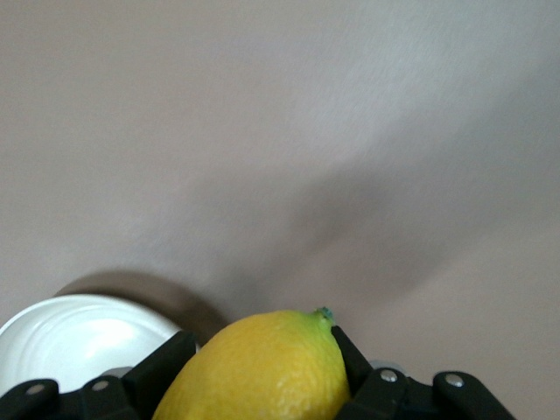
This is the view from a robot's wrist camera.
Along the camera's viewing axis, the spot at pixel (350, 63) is 21.3 cm out.
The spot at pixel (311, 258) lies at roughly 23.6 cm from the camera.
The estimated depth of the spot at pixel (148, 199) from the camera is 24.4 cm.
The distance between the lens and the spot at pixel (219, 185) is 23.6 cm.
